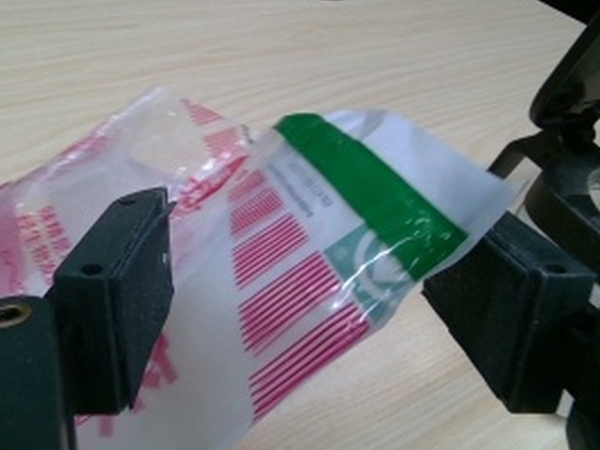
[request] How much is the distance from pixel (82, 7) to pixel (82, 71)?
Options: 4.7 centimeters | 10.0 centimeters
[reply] 10.0 centimeters
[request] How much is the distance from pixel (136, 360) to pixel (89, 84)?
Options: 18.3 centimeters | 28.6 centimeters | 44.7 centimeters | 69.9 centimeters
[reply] 28.6 centimeters
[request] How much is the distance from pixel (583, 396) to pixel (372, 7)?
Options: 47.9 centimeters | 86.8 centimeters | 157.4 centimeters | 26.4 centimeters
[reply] 47.9 centimeters
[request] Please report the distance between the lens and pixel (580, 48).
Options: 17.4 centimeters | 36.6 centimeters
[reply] 17.4 centimeters
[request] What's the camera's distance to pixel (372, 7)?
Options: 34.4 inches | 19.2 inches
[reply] 19.2 inches
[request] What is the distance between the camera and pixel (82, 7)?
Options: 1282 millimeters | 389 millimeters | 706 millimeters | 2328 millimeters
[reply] 389 millimeters
